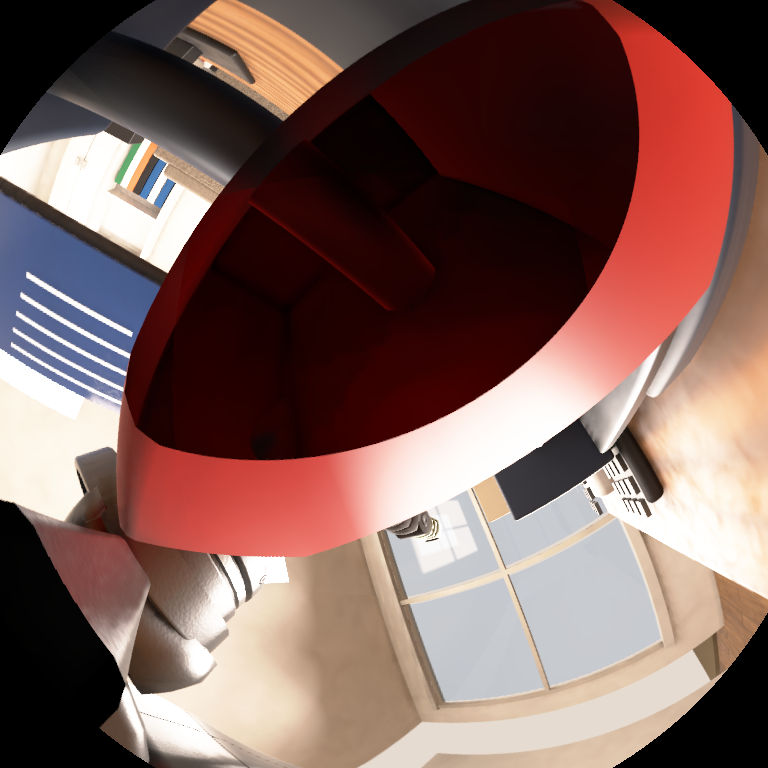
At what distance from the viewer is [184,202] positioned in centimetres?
170.5

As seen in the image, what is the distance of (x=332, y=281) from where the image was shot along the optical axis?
114mm

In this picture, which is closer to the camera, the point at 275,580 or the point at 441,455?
the point at 441,455

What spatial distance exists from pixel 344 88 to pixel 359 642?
3.08m

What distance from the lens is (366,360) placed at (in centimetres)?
7.7

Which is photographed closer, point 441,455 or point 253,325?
point 441,455

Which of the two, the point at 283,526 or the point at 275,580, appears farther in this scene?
the point at 275,580

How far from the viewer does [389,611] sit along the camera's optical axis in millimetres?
2158

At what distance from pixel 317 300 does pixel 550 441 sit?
24.7 centimetres

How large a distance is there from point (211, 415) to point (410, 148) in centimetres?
13.2

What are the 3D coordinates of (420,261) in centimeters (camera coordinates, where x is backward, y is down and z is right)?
(-6.7, -3.3, 1.0)

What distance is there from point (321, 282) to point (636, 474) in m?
0.30

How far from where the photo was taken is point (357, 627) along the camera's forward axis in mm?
1876

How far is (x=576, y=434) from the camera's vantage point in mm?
214

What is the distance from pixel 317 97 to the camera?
0.01 metres

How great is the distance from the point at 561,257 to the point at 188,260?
6.7 cm

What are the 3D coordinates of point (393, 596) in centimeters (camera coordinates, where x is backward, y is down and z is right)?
(-216.5, 218.1, 9.8)

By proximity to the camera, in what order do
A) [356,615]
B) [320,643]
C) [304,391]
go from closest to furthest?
[304,391] < [320,643] < [356,615]

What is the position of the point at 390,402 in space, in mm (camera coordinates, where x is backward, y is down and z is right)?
(-65, 4, 2)

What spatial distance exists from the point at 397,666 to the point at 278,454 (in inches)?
134.11

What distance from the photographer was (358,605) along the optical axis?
209.2 cm

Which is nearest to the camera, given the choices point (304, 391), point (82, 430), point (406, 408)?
point (406, 408)

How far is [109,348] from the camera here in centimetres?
46.2
